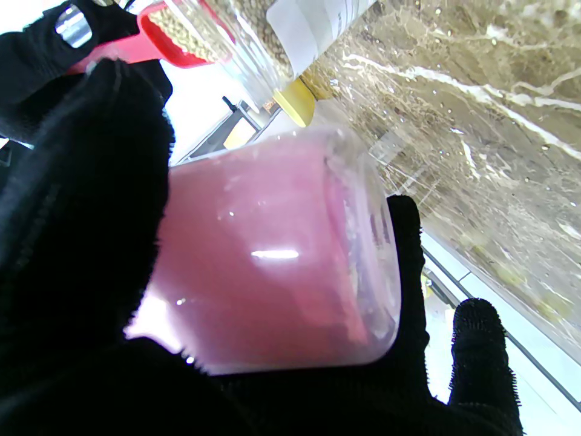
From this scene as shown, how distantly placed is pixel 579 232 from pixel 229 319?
0.21 m

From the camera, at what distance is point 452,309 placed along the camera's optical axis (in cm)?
59.1

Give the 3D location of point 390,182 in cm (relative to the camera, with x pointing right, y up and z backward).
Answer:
(14.5, 5.1, -47.8)

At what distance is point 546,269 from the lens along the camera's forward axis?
269mm

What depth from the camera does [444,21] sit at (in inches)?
5.93

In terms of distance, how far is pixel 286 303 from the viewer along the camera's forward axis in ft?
0.25

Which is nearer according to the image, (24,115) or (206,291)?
(206,291)

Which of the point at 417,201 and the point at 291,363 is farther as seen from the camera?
the point at 417,201

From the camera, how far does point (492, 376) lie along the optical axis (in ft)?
0.41

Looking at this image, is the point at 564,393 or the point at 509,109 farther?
the point at 564,393

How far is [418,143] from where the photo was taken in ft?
0.95

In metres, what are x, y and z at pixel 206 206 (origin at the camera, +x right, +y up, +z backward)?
(-0.020, 0.003, -0.078)

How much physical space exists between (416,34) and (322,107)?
0.29 meters

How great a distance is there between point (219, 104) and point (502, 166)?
3.098 ft

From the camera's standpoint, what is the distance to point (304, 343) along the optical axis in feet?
0.26

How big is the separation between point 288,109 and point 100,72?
41.5 cm

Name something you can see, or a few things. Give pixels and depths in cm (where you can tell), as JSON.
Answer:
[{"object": "container", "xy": [277, 254], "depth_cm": 7.3}, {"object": "scoop", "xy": [177, 36]}]

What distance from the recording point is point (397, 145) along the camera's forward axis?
336 millimetres
